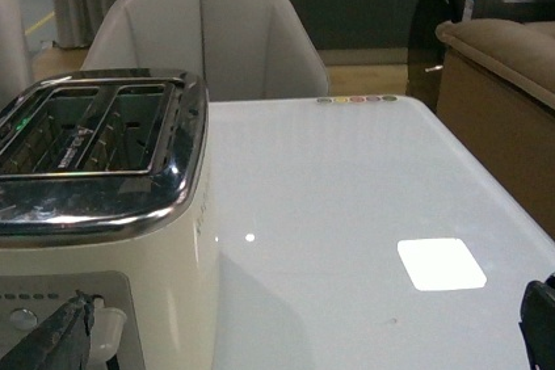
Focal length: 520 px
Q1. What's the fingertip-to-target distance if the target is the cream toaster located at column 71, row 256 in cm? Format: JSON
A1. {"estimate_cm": 18.3}

